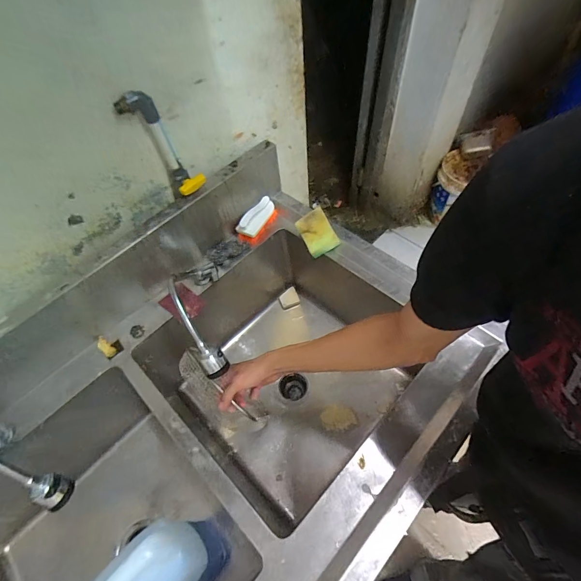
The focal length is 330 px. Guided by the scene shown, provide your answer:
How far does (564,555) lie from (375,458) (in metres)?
0.722

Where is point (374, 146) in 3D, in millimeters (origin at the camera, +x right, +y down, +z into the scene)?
(437, -744, 1714)

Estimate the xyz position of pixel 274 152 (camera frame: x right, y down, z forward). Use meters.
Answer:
(-0.042, -0.358, 0.863)

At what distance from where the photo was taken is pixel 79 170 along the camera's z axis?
2.118ft

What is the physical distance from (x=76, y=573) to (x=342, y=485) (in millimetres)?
773

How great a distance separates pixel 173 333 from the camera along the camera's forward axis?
2.806 ft

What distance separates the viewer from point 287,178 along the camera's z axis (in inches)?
42.52

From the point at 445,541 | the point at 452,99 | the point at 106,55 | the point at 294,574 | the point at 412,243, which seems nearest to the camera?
the point at 294,574

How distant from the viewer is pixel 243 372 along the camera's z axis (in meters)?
0.597

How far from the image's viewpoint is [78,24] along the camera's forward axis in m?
0.570

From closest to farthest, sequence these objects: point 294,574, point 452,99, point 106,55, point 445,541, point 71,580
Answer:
1. point 294,574
2. point 106,55
3. point 71,580
4. point 445,541
5. point 452,99

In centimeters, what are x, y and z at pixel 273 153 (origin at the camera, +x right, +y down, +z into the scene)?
(-4.3, -35.5, 86.0)

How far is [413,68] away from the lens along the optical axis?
4.451 feet

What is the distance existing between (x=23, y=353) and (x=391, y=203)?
5.805 feet

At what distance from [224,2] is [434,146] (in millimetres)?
1287

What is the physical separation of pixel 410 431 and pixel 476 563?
0.316 meters

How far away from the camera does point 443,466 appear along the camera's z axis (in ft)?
1.810

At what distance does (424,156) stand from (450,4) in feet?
1.947

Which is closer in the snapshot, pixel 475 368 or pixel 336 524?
pixel 336 524

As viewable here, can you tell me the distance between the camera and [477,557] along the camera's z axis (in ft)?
2.193

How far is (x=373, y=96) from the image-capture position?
155.1cm

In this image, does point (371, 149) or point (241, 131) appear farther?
point (371, 149)

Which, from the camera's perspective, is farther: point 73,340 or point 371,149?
point 371,149
